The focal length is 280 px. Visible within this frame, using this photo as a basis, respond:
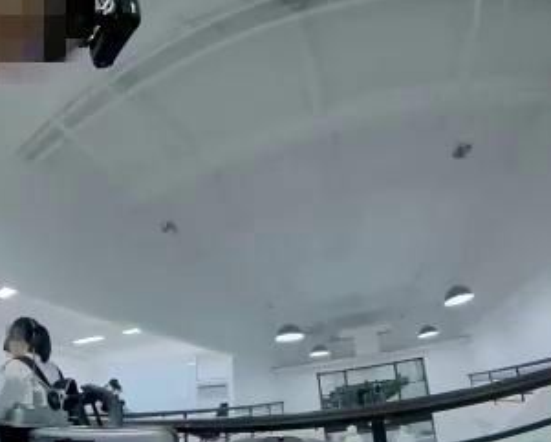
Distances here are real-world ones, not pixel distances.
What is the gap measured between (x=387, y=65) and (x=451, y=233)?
3.540 metres

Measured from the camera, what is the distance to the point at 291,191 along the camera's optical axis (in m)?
3.791

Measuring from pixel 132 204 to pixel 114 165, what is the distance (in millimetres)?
677

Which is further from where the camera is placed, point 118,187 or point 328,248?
point 328,248

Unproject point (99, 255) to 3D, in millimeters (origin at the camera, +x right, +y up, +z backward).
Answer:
(-2222, -343, -3191)

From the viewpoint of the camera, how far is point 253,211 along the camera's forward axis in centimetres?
399.1

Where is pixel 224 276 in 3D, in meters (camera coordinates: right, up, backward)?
(-0.958, -0.994, -5.028)

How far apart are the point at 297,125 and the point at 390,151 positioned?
4.031 feet

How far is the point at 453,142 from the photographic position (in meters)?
3.237

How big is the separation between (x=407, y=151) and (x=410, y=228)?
1731 mm

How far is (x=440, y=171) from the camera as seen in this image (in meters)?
3.625

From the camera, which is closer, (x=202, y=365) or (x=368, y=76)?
(x=368, y=76)

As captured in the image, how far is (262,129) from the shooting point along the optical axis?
3.018 m

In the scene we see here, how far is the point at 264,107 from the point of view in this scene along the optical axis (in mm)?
2824

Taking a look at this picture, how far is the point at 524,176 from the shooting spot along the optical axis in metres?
3.455

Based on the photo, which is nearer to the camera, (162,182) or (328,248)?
(162,182)

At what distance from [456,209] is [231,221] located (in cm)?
366.9

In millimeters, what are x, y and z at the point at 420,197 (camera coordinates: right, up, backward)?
(2172, 436, -4019)

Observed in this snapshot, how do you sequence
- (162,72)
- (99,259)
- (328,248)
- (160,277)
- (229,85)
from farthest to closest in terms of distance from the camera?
(328,248) → (160,277) → (99,259) → (229,85) → (162,72)

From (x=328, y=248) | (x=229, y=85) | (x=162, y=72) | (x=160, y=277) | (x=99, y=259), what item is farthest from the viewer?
(x=328, y=248)

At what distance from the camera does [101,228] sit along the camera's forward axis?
127.17 inches

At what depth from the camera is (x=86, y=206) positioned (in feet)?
10.027

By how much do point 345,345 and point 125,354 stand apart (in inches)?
212.38
